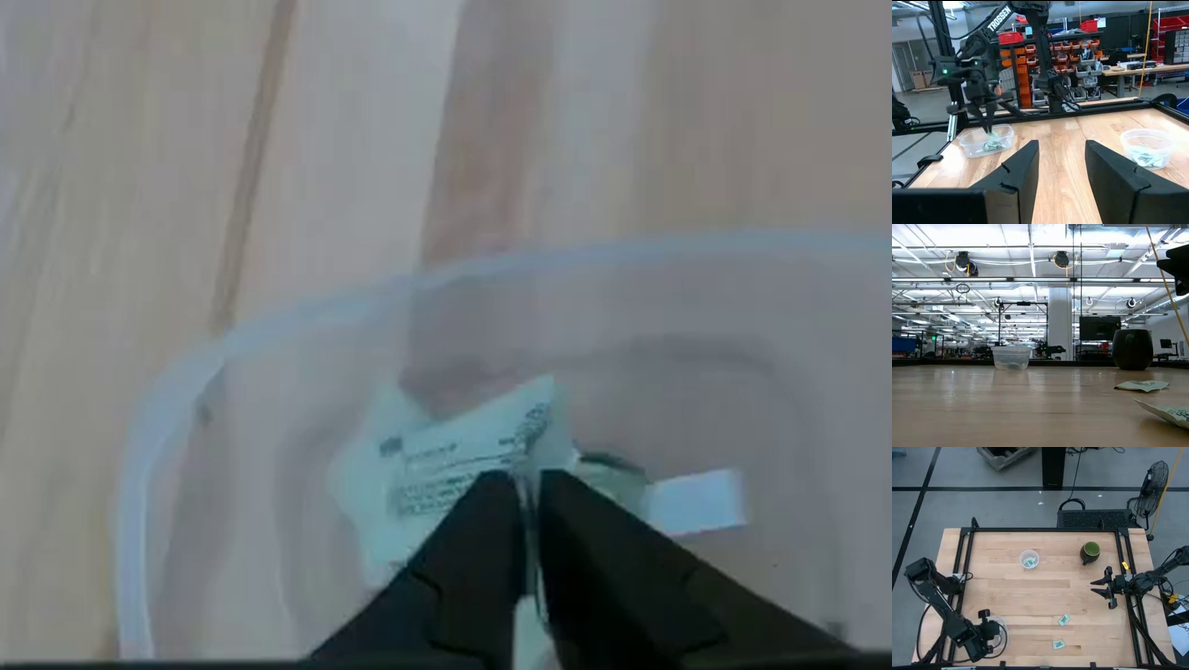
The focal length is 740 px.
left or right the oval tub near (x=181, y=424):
left
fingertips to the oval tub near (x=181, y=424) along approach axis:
7cm
